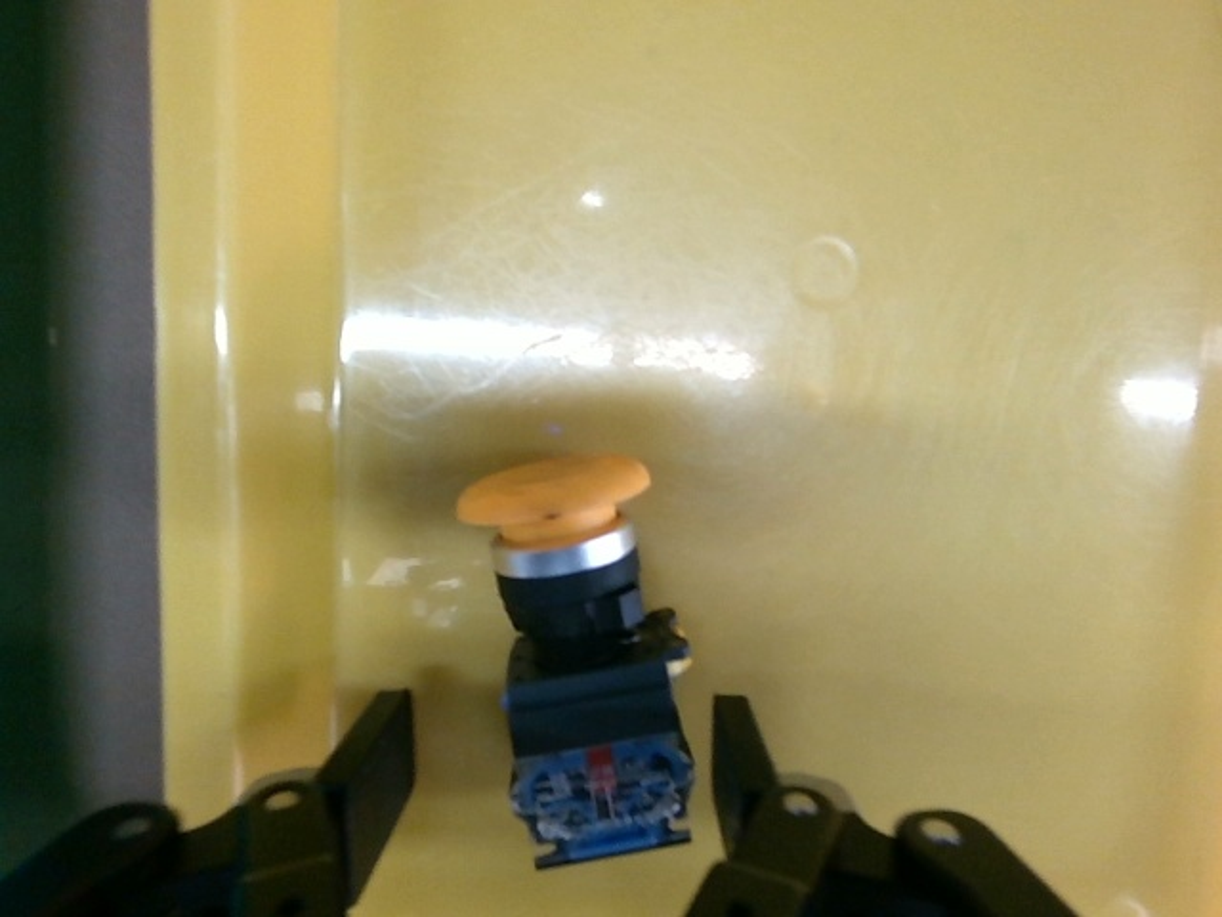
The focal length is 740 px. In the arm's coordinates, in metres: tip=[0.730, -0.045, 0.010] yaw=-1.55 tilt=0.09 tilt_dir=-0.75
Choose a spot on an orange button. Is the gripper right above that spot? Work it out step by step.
Orange button: at (564, 631)
Spot straight below the gripper: (567, 730)
Gap right in the image ≈ 0.000 m
Gap up in the image ≈ 0.027 m
Image right, in the arm's axes = (cos(yaw), sin(yaw)) = (cos(-1.55), sin(-1.55)) = (0.021, -1.000)
Image up, in the arm's axes = (-sin(yaw), cos(yaw)) = (1.000, 0.021)
Move = gap right × image right + gap up × image up = 0.000 × (0.021, -1.000) + 0.027 × (1.000, 0.021) = (0.027, 0.001) m
Target = tip + move = (0.730, -0.045) + (0.027, 0.001) = (0.757, -0.044) m
Length of the move = √(0.027² + 0.001²) = 0.027 m
Lined up (within 0.02 m)? 0.027 ≥ 0.02, so no
